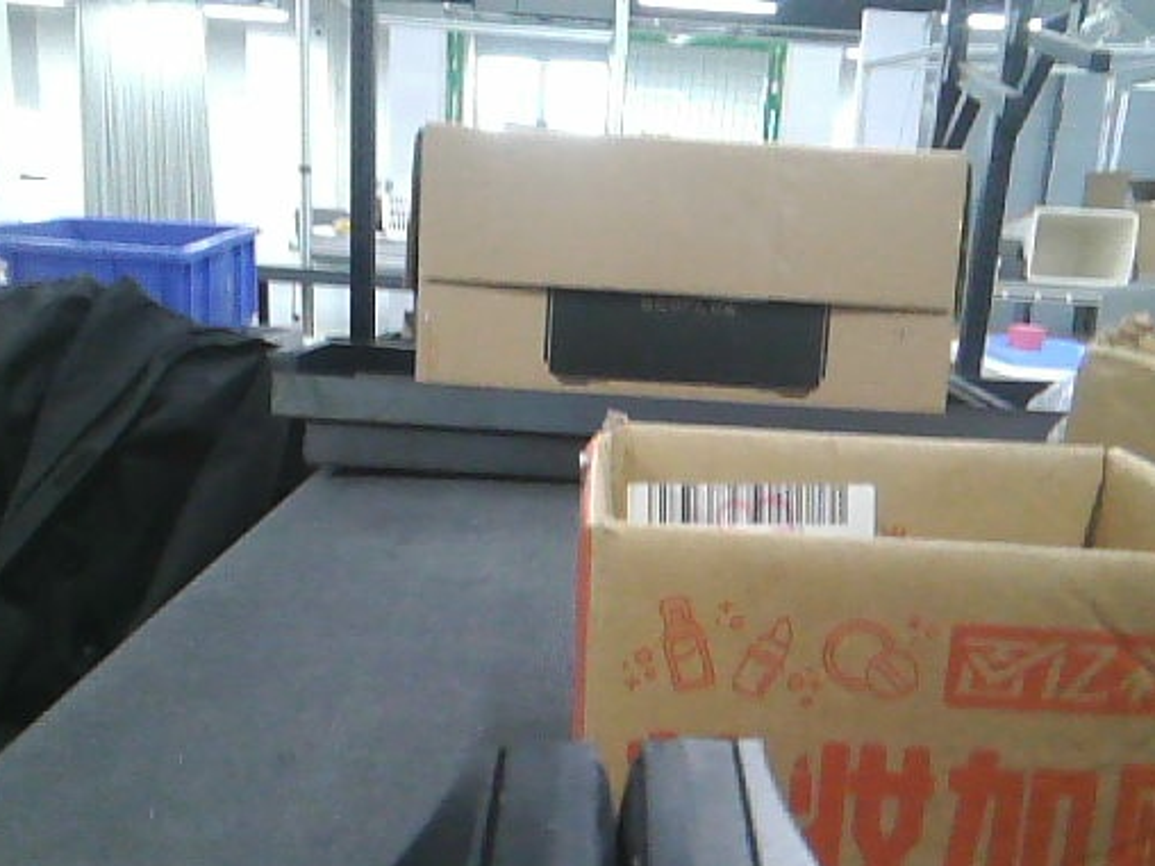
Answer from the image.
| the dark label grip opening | 7.4 cm |
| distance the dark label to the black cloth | 66.1 cm |
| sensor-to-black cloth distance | 113.2 cm |
